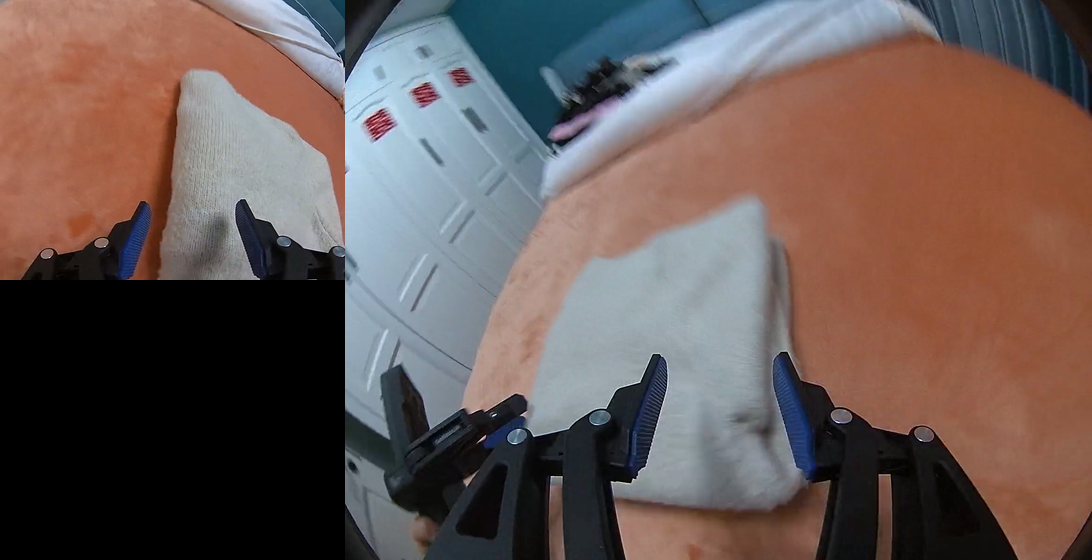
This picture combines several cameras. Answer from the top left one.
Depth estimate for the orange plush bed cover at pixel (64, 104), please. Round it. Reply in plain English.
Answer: The orange plush bed cover at pixel (64, 104) sits about 20 centimeters away.
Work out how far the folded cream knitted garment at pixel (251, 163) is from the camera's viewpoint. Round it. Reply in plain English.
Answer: Around 18 centimeters.
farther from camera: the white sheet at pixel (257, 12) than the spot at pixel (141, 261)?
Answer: Yes
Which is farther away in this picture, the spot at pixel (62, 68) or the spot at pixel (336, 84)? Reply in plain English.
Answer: The spot at pixel (336, 84) lies farther out.
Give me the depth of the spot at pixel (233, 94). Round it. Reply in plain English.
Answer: Around 25 centimeters.
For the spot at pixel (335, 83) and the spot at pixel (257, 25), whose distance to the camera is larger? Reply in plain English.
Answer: The more distant is the spot at pixel (335, 83).
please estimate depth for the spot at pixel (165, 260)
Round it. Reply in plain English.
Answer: I'd estimate 13 centimeters.
